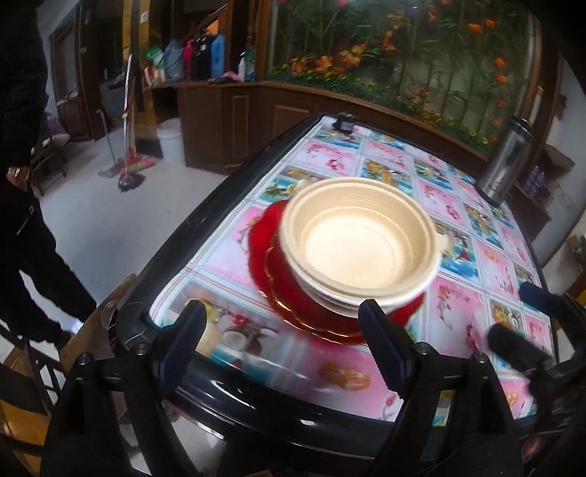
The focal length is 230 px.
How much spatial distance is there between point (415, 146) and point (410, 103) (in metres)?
0.738

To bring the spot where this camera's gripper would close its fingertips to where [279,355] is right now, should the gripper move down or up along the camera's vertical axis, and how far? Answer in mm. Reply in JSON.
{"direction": "down", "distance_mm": 73}

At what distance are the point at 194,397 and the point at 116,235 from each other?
4.783ft

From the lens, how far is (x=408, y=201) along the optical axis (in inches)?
8.23

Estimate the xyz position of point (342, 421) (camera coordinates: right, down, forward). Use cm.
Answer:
(5.5, 16.4, 15.1)

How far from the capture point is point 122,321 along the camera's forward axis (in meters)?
0.189

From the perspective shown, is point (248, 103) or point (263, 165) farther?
point (248, 103)

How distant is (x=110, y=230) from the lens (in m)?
1.220

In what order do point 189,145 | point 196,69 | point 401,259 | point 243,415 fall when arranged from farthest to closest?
point 189,145 > point 196,69 > point 401,259 > point 243,415

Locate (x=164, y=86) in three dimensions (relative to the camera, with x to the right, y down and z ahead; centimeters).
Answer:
(-89.7, -117.1, 125.3)

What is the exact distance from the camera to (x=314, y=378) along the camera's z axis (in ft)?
0.590

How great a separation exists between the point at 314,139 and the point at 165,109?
5.908 ft

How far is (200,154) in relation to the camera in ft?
5.288

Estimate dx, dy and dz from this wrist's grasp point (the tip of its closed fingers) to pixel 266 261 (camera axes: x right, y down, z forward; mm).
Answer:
(-15, -14, 89)

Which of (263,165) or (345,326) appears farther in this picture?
(263,165)

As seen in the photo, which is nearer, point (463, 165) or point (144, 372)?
point (144, 372)

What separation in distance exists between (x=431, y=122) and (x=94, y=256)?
2284 millimetres

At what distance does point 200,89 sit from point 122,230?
108.1cm

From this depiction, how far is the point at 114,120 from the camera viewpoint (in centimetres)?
244.9

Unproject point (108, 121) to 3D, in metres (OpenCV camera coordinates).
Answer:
(-2.625, -1.809, 2.308)

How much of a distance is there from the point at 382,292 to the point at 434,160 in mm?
692

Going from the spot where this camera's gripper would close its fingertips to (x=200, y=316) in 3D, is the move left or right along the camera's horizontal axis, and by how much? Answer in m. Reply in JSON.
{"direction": "left", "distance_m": 0.040}

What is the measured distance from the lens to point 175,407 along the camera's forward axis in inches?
5.98

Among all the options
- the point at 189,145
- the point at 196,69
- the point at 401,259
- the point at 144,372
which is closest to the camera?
the point at 144,372

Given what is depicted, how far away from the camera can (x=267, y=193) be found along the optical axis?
1.192 feet

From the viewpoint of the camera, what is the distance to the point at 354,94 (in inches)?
44.51

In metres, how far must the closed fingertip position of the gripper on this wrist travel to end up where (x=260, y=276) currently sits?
0.076
